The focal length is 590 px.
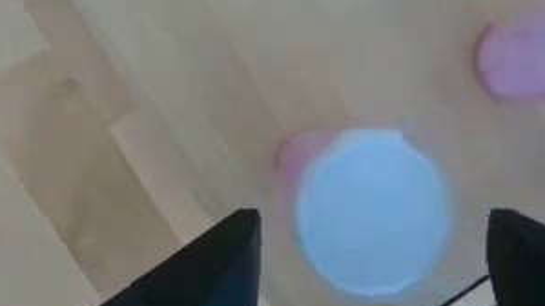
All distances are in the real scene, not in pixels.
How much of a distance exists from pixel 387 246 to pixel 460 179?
61 mm

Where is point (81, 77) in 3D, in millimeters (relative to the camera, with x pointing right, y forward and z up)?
(-92, 293, 37)

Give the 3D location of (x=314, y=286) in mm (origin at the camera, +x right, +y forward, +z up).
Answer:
(12, 161, -36)

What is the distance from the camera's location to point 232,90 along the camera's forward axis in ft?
0.504

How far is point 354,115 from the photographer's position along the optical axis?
157mm

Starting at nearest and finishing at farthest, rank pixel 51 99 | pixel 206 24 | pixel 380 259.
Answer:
1. pixel 380 259
2. pixel 206 24
3. pixel 51 99

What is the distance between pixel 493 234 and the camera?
0.100 metres

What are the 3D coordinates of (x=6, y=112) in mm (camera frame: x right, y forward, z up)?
(-127, 292, 20)

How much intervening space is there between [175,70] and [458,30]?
76 mm

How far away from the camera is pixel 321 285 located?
0.161m

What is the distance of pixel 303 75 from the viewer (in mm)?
155

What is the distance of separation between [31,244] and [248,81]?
195 mm

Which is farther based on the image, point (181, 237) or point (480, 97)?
point (181, 237)

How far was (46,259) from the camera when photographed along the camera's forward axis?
302 millimetres

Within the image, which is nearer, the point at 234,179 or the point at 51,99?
the point at 234,179

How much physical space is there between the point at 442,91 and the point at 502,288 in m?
0.074

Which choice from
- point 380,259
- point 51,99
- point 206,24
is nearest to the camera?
point 380,259

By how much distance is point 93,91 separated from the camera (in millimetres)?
294

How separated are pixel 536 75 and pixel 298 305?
0.085 meters

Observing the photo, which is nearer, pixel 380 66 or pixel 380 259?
pixel 380 259

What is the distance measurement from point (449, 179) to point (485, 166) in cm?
1.1

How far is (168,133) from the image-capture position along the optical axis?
15.4cm

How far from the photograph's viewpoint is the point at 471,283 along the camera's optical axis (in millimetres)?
165
